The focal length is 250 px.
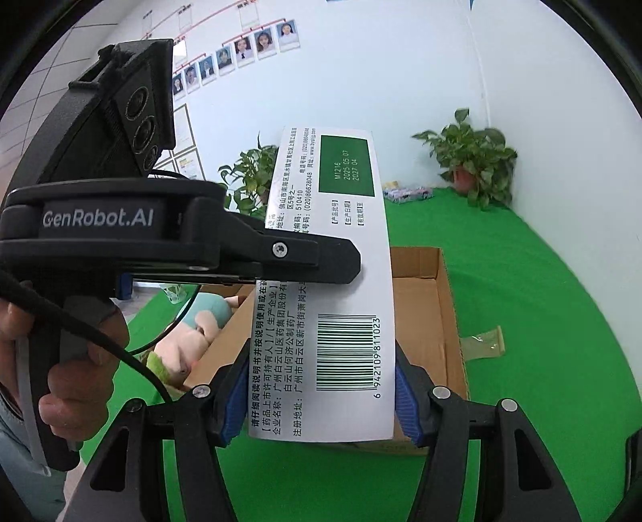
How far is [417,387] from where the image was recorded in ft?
0.276

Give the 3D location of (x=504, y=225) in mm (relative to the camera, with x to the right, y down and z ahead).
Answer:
(602, -175, 634)

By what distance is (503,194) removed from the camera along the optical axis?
727 mm

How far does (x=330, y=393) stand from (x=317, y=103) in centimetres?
127.6

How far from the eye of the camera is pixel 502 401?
6.4cm

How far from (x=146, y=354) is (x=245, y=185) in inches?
35.42

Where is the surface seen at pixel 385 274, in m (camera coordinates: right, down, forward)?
(0.031, -0.002, 0.118)

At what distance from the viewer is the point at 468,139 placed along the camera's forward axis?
0.739 meters

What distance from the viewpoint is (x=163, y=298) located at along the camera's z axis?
627 millimetres

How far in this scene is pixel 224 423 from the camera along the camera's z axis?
6.7 cm

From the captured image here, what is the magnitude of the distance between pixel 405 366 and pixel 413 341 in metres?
0.280

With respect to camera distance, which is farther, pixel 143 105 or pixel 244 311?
pixel 244 311

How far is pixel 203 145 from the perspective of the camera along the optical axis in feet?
4.111

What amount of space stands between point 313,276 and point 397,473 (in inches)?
10.01

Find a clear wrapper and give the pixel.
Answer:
[484,343]

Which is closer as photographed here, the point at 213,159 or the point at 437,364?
the point at 437,364

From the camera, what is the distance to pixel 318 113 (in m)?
1.020

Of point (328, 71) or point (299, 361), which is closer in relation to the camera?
point (299, 361)
